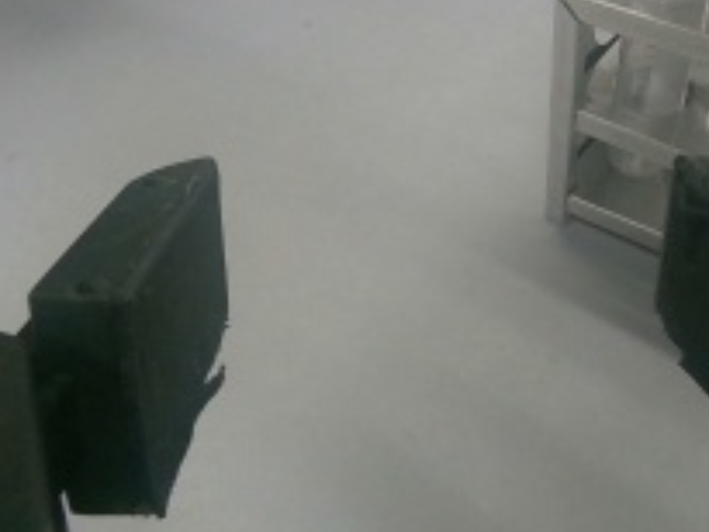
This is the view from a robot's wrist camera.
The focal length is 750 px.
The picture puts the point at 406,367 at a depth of 18.5 centimetres.
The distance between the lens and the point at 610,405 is 17.1 centimetres.
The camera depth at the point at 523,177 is 21.5 centimetres.
